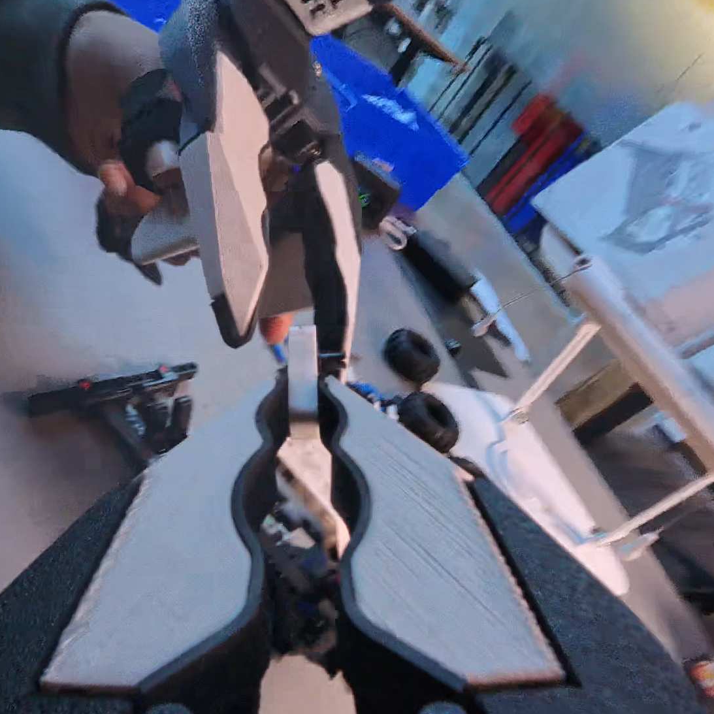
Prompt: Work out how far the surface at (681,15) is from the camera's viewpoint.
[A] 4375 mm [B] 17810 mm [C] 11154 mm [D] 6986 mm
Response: A

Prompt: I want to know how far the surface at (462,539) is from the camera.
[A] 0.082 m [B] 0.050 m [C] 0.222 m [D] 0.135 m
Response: A

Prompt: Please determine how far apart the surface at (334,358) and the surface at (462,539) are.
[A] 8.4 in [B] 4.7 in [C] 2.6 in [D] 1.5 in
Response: B

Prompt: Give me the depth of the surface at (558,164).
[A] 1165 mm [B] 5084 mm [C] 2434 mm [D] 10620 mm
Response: B

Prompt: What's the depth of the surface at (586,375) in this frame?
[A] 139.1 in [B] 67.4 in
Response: A

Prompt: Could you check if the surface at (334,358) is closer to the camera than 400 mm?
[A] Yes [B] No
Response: A

